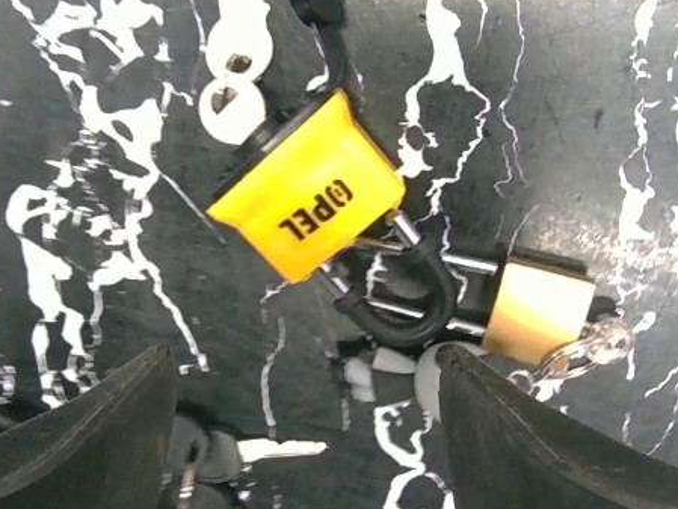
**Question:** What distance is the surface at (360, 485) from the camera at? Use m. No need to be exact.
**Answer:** From the viewpoint of this photo, the surface at (360, 485) is 0.24m away.

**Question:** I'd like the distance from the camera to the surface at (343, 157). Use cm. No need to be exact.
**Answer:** In this image, the depth of the surface at (343, 157) is roughly 17cm.

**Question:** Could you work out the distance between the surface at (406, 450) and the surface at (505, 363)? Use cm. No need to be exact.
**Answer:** The surface at (406, 450) and the surface at (505, 363) are 5cm apart.

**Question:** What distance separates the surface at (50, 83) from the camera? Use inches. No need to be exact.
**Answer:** Relative to the camera, the surface at (50, 83) sits at a depth of 8in.

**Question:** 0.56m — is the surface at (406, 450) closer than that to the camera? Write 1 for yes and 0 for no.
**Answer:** 1

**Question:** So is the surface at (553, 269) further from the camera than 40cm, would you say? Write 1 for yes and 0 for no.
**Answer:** 0

